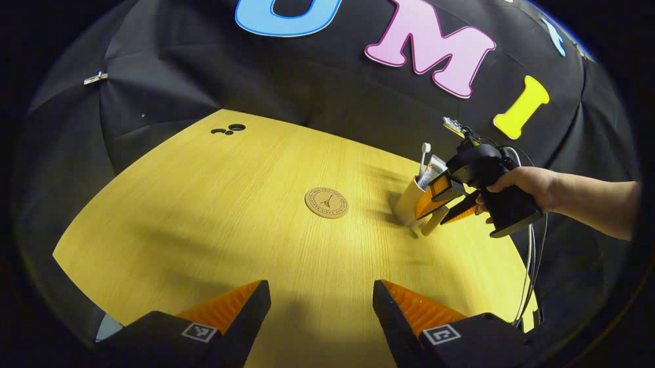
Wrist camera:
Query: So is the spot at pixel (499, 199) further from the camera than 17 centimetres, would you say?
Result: Yes
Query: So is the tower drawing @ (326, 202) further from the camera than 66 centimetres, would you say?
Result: No
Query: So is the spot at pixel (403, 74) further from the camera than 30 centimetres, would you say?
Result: Yes
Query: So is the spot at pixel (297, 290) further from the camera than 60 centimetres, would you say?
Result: No
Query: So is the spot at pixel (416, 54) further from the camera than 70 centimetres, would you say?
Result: No
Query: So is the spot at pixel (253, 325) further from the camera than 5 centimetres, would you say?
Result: Yes
